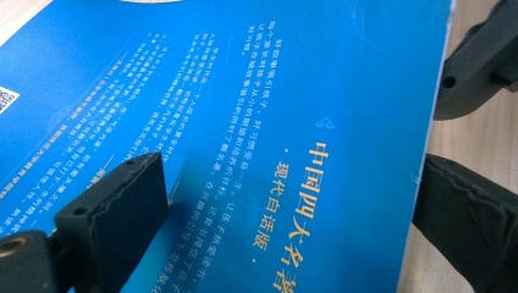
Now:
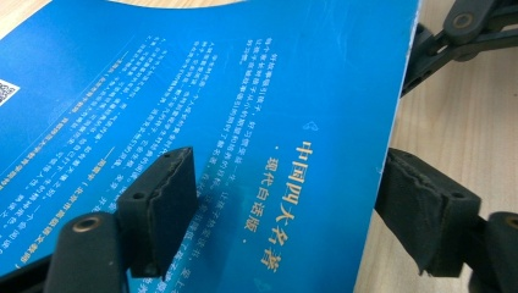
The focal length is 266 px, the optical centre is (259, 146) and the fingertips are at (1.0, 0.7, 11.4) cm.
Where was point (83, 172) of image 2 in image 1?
[81, 183]
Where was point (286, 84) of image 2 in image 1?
[294, 75]
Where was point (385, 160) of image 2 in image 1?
[423, 166]
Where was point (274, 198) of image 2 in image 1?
[286, 210]
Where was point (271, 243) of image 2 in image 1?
[285, 264]
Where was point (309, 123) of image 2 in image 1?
[323, 120]
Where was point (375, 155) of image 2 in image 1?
[409, 155]
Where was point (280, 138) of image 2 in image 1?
[290, 139]
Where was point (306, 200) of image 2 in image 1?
[322, 214]
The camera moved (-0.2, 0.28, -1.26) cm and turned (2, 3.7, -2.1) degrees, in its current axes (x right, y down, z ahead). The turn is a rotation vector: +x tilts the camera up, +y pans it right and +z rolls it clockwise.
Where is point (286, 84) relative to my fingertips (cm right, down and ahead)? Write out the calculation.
Match in image 1: (294, 75)
Lens distortion: small
Corrected for the turn = (294, 75) rotated by (-2, -3.7, 2.1) degrees = (279, 86)
Shift in x = 279 - 286 = -7 px, too small to triangulate
Depth ≈ 12.7 cm
Right of the camera = (x - centre x) × depth / focal length = (286 - 259) × 12.7 / 266 = 1.3 cm
Down from the camera = (y - centre y) × depth / focal length = (84 - 146) × 12.7 / 266 = -3.0 cm
From the fingertips = (right, down, depth) - fingertips = (1.3, -3.0, 12.7) - (1.0, 0.7, 11.4) = (0.3, -3.7, 1.3) cm
If I closed now, would that point be between the fingertips? no
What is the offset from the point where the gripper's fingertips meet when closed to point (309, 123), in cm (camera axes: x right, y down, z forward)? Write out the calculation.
Match in image 1: (323, 120)
Lens distortion: small
Corrected for the turn = (323, 120) rotated by (-2, -3.7, 2.1) degrees = (306, 132)
Shift in y = 132 - 123 = 9 px, too small to triangulate
Depth ≈ 9.8 cm
Right of the camera = (x - centre x) × depth / focal length = (309 - 259) × 9.8 / 266 = 1.8 cm
Down from the camera = (y - centre y) × depth / focal length = (123 - 146) × 9.8 / 266 = -0.8 cm
From the fingertips = (right, down, depth) - fingertips = (1.8, -0.8, 9.8) - (1.0, 0.7, 11.4) = (0.8, -1.5, -1.6) cm
If I closed now, would that point be between the fingertips? no
